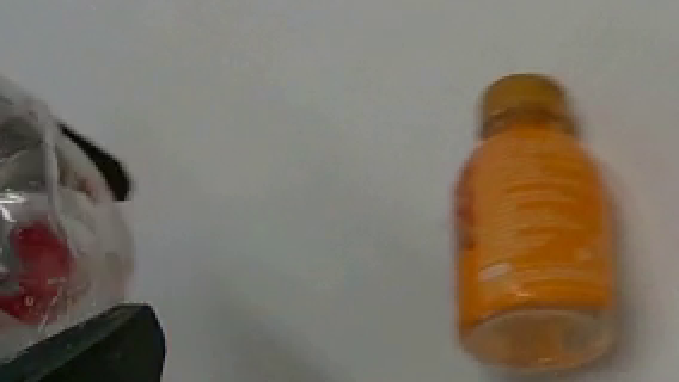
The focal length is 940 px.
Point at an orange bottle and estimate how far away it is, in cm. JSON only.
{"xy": [534, 208], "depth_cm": 35.9}
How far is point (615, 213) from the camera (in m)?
0.408
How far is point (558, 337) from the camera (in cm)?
36.6
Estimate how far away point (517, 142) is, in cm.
38.0
